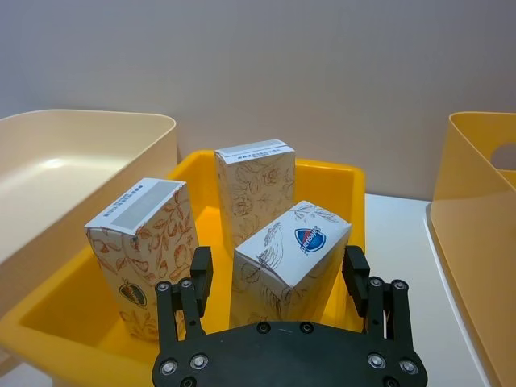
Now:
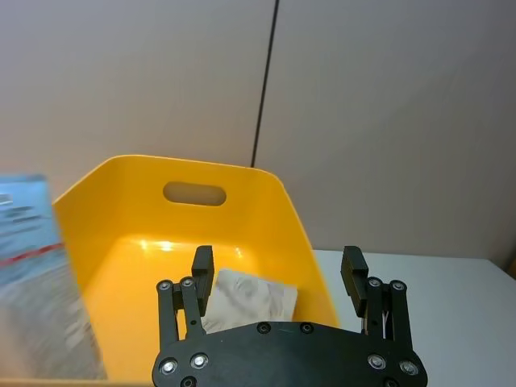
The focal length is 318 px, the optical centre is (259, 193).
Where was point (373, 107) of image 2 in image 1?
out of view
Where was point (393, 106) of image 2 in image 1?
out of view
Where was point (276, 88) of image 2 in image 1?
out of view
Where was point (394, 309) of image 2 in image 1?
on the gripper
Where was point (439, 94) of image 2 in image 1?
out of view
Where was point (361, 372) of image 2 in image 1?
on the gripper
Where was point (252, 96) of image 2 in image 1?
out of view
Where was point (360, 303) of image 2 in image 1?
on the gripper
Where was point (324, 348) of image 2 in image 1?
on the gripper
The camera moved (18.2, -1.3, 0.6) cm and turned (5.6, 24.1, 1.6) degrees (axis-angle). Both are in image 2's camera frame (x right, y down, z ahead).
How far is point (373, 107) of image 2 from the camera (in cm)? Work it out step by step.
Match in image 1: out of view, so can't triangulate
Depth ≈ 39.8 cm
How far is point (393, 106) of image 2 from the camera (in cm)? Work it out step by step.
Match in image 1: out of view, so can't triangulate
Depth ≈ 40.1 cm
